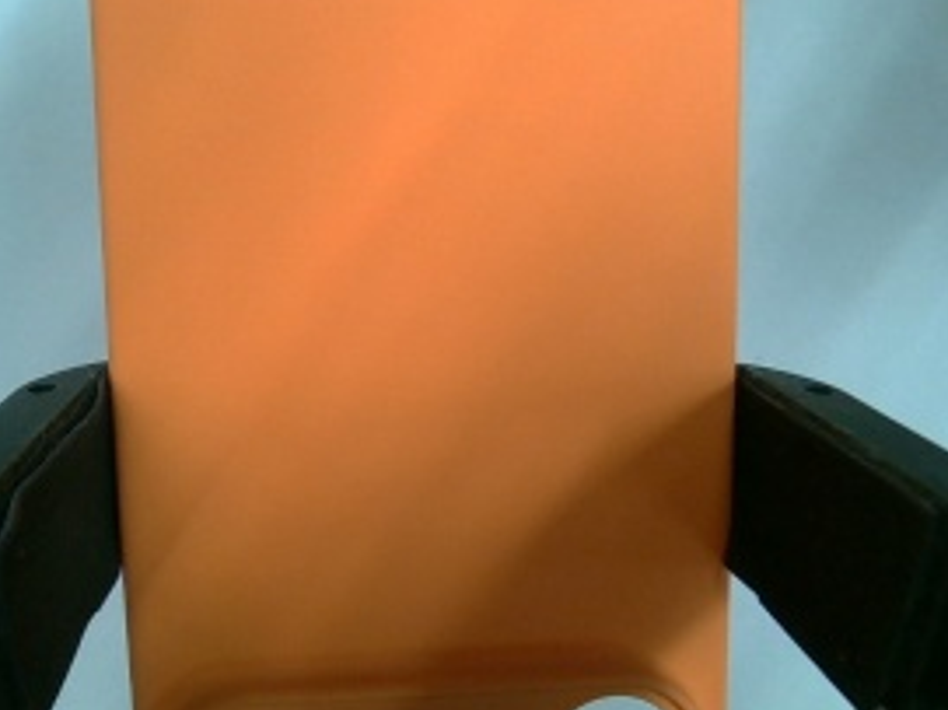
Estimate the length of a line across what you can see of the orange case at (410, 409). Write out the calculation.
Real size ≈ 6.9 cm
Edge pixels: (117, 409), (729, 409)
Size in the image = 729 − 117 = 612 px
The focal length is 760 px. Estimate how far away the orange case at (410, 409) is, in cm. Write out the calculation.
Distance = focal length × real size ÷ size in the image = 760 × 6.9 ÷ 612 = 8.6 cm
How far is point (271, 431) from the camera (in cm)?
8.4
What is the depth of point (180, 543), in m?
0.09
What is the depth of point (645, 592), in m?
0.09
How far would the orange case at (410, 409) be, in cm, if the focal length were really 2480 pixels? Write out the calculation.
Distance = focal length × real size ÷ size in the image = 2480 × 6.9 ÷ 612 = 28.0 cm
